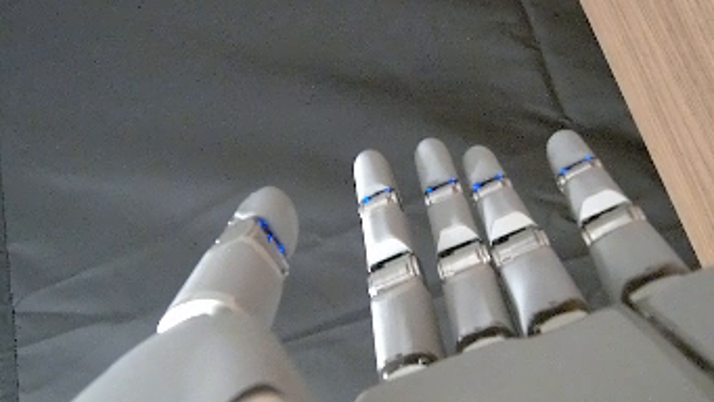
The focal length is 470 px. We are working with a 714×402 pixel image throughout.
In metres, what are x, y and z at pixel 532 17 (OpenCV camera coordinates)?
(0.180, -0.170, 0.467)

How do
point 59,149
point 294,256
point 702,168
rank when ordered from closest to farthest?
point 702,168 → point 294,256 → point 59,149

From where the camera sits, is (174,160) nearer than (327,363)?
No

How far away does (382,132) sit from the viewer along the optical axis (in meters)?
0.508

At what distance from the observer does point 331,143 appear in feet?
1.740

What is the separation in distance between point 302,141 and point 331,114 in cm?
4.4

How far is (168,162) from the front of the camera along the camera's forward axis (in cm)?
61.9

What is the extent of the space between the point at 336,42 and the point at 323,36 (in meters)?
0.019

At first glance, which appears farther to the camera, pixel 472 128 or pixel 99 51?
pixel 99 51

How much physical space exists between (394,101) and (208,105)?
24.6cm

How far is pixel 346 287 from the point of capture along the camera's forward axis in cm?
49.0

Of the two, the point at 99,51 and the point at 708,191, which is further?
the point at 99,51

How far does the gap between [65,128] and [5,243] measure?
6.72 inches

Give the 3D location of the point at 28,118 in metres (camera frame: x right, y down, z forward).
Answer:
(-0.468, -0.107, 0.735)

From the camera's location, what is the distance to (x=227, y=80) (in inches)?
23.90

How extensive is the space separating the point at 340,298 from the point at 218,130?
0.251 meters

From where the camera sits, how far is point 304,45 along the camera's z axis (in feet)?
1.876

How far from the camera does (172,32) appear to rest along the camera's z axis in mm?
658

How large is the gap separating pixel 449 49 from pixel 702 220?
28.4 cm

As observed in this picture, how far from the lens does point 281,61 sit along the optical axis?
580mm

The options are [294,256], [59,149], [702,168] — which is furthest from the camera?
[59,149]

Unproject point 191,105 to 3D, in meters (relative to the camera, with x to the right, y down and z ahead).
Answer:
(-0.204, -0.108, 0.622)

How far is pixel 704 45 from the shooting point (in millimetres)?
268
